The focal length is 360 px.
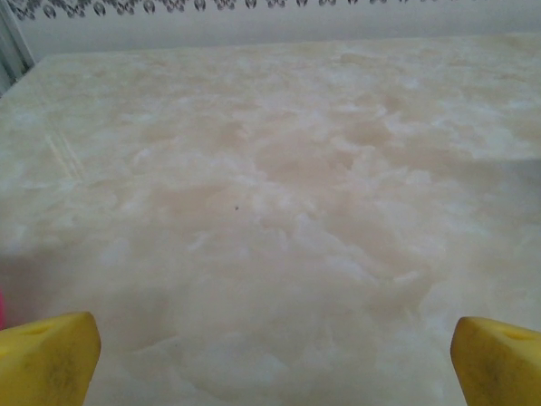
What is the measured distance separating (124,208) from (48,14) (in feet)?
1.113

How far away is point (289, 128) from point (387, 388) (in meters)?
0.205

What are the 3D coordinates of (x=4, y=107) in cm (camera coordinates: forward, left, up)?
(34.3, 25.8, 9.3)

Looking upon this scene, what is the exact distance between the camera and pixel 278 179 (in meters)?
0.248

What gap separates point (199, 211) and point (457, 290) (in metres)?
0.154

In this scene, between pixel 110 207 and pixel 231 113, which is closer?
pixel 110 207

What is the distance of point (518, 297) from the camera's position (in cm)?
17.6

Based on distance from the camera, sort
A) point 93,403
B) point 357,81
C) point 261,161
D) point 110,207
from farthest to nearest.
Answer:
point 357,81, point 261,161, point 110,207, point 93,403

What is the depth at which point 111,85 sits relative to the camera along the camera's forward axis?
36.6cm

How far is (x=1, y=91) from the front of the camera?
431 millimetres

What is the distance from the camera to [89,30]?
43.2 centimetres

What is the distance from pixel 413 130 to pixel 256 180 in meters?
0.137

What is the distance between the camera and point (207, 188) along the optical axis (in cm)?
24.5

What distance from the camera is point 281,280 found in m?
0.190

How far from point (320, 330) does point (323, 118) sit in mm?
190

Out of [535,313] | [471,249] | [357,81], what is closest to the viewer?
[535,313]

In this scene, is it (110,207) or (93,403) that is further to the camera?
(110,207)

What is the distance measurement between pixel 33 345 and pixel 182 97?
0.985 feet

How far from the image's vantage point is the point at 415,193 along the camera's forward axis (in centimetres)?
23.3

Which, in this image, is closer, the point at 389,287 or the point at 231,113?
the point at 389,287

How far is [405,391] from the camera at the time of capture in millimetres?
148

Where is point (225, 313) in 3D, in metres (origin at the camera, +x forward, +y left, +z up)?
(0.178, 0.023, -0.055)

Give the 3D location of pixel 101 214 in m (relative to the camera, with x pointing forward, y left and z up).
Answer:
(0.231, 0.110, -0.007)
